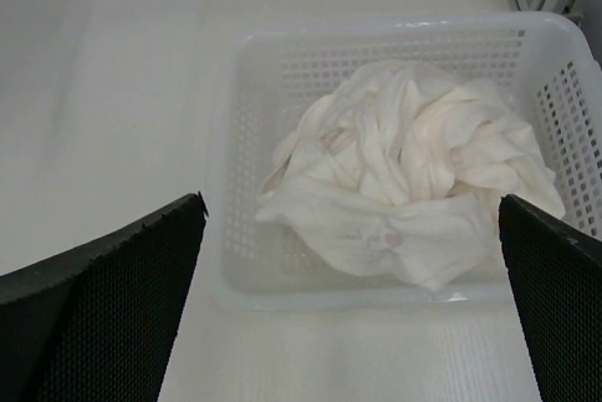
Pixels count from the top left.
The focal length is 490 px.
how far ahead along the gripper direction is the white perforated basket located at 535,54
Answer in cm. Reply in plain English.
Along the gripper's pointing direction, the white perforated basket located at 535,54 lies ahead of the fingertips by 30.5 cm.
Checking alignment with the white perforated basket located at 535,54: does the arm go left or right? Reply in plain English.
Measured against the claw, the white perforated basket located at 535,54 lies right.
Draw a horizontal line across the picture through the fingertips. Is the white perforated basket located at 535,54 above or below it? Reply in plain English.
In the picture, the white perforated basket located at 535,54 is above the fingertips.
